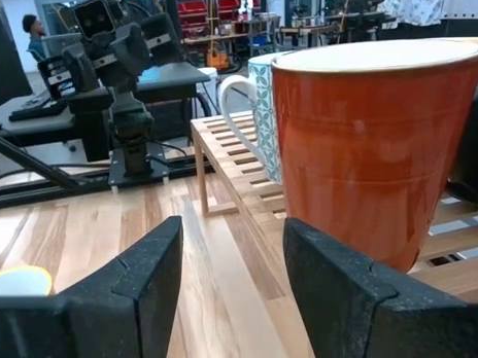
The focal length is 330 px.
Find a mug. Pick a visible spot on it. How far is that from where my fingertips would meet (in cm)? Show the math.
Where the fingertips would meet: pixel (237, 231), depth ~ 10.9 cm
Mug: pixel (374, 97), depth ~ 14.3 cm
Ahead = object depth - fingertip depth = 14.3 - 10.9 = 3.4 cm
Right of the fingertips ~ 6.3 cm
Down from the fingertips ~ -5.2 cm
Distance = sqrt(ahead**2 + right**2 + down**2) = sqrt(3.4**2 + 6.3**2 + (-5.2)**2) = 8.8 cm
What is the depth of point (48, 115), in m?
1.263
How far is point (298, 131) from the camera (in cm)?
17.0
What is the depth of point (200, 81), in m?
1.227
